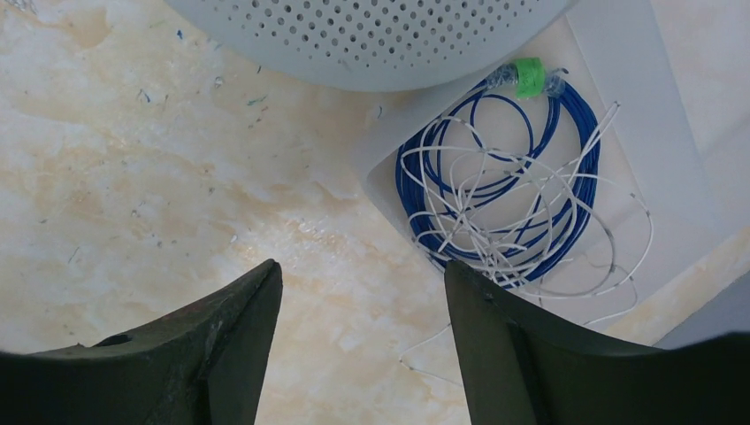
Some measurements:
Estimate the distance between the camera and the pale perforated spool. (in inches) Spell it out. five inches
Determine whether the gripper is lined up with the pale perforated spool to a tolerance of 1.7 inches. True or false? false
